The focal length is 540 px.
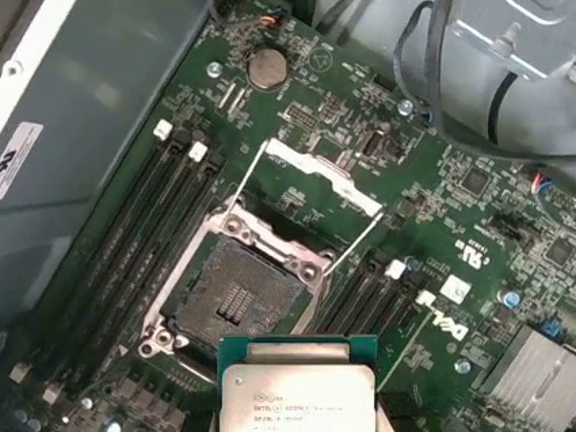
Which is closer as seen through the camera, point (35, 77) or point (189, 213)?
point (35, 77)

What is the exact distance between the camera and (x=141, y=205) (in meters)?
0.283

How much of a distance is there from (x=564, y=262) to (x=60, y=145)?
255 mm

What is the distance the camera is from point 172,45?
10.17 inches

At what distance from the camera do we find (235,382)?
0.468 feet

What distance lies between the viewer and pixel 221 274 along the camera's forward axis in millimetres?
285

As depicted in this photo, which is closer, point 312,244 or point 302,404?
point 302,404

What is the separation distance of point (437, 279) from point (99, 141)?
0.609ft

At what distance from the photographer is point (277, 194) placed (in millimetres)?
285

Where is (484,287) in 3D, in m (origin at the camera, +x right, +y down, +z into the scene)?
(0.105, 0.038, 0.290)

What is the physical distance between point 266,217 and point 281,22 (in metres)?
0.099

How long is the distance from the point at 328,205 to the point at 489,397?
135 mm

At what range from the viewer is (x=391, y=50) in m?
0.293

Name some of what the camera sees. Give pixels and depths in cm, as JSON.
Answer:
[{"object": "finned heatsink", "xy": [538, 377], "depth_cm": 28.3}, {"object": "cpu", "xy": [300, 427], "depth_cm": 14.5}, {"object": "green motherboard", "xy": [431, 216], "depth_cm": 28.7}, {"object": "open socket", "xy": [241, 289], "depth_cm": 28.7}]

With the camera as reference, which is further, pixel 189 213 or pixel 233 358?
pixel 189 213

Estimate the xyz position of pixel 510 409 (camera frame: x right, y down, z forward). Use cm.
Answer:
(12.0, 10.4, 29.3)

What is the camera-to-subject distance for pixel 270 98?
28.1 cm

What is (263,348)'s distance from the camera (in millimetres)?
150
